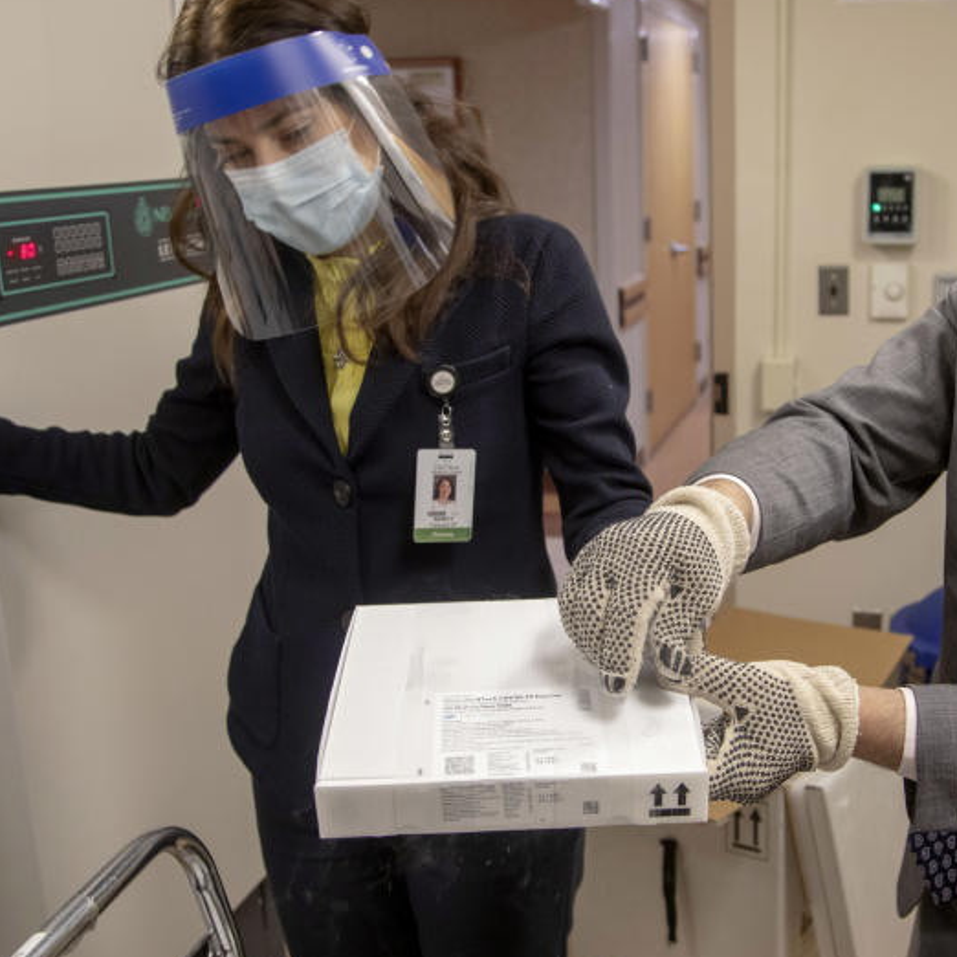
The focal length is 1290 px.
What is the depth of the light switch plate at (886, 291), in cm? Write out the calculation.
Endpoints: (889, 262), (888, 321)
Physical size ≈ 13.3 cm
Size in the image = √((889 - 888)² + (321 - 262)²) = 59 px
Distance from the camera = focal length × physical size / size in the image = 1290 × 13.3 / 59 = 290.8 cm
